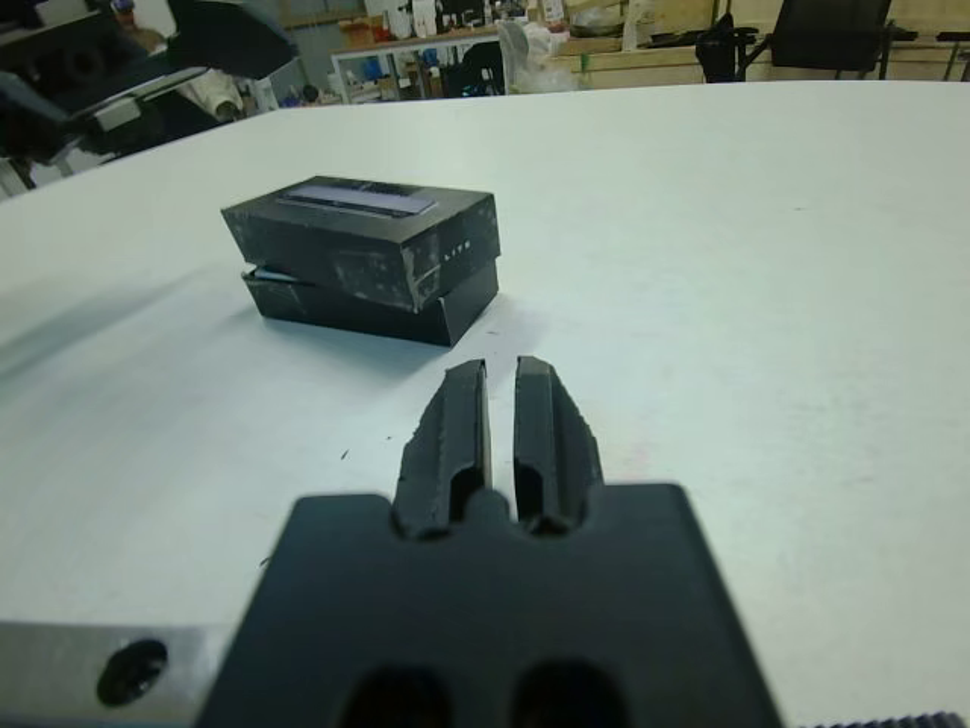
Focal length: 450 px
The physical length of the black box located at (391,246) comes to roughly 11.8 cm.
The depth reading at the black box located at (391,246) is 15.3 cm.
